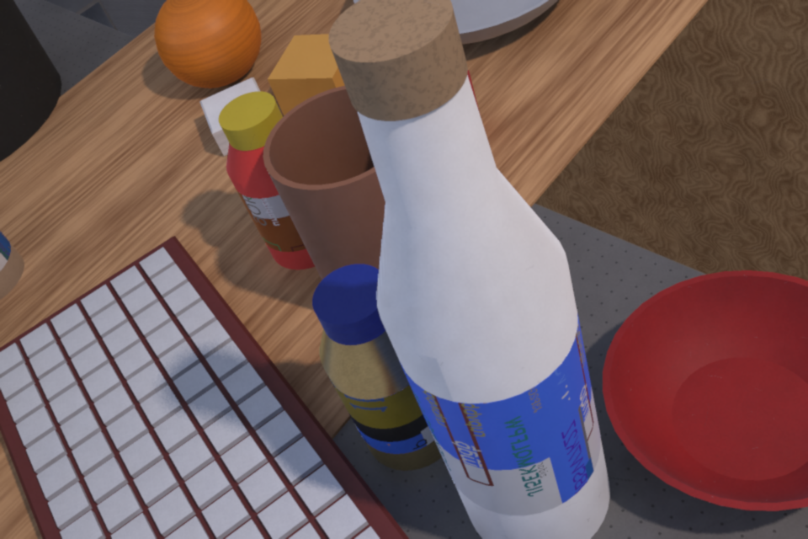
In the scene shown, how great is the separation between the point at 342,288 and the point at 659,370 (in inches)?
5.67

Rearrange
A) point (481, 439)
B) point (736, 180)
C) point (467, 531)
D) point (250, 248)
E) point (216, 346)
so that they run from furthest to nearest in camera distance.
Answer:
point (736, 180) > point (250, 248) > point (216, 346) > point (467, 531) > point (481, 439)

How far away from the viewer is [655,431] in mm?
365

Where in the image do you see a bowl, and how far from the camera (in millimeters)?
(717, 388), 378 millimeters

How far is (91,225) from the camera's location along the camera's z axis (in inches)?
22.49

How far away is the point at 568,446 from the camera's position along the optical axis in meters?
0.302

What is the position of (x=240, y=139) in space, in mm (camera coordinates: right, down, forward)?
(-80, -64, 436)

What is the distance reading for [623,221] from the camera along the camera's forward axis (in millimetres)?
1079

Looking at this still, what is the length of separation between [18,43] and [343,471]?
0.443 m

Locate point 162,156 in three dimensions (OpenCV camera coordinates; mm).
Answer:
(-164, -77, 602)

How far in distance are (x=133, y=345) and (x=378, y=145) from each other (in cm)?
29.1

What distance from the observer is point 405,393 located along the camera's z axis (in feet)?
1.165

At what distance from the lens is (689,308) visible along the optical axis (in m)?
0.387

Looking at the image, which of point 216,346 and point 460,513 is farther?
point 216,346

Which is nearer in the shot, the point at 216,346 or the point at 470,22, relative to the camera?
the point at 216,346

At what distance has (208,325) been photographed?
18.25 inches

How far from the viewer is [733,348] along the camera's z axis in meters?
0.386

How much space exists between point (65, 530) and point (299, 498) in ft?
0.359
